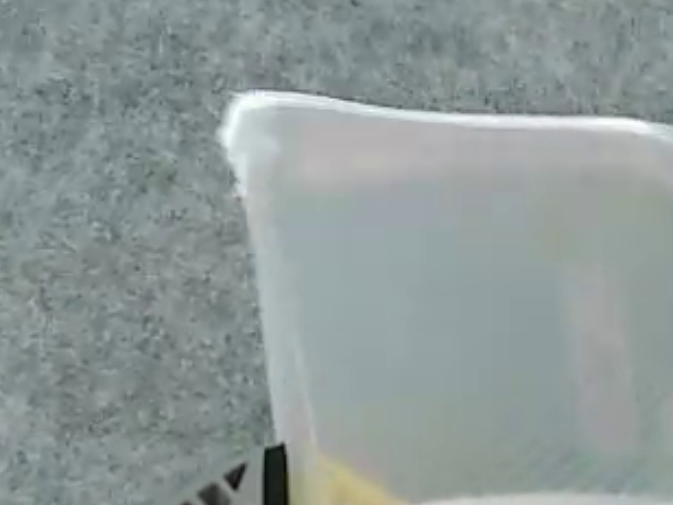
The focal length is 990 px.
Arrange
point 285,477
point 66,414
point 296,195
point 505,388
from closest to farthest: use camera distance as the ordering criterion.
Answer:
point 285,477 < point 505,388 < point 296,195 < point 66,414

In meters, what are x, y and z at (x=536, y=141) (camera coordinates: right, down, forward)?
(0.050, -0.028, 0.251)

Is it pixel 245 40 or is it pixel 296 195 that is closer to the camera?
pixel 296 195

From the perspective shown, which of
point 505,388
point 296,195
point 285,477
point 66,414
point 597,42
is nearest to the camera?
point 285,477

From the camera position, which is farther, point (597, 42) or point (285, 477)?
point (597, 42)

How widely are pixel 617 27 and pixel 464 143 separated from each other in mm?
90

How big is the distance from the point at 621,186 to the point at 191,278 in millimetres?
120

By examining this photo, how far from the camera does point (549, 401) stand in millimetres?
195

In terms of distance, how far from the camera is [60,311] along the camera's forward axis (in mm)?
268

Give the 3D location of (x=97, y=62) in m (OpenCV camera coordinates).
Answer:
(-0.067, -0.053, 0.281)

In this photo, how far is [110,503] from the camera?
0.259 metres

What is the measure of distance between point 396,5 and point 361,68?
22 mm

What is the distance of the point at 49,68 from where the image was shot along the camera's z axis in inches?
11.00

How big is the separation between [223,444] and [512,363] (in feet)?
0.332

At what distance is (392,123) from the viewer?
0.260 m

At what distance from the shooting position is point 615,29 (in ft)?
0.989

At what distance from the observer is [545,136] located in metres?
0.259

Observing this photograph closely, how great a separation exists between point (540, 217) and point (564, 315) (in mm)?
22

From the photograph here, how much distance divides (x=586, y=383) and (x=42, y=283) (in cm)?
14.9

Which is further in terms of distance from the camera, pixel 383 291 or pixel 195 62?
pixel 195 62

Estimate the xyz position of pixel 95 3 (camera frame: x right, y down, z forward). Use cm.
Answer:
(-6.8, -6.9, 28.4)

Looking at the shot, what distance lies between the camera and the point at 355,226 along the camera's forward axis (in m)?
0.204

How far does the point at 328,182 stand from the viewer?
0.216 m
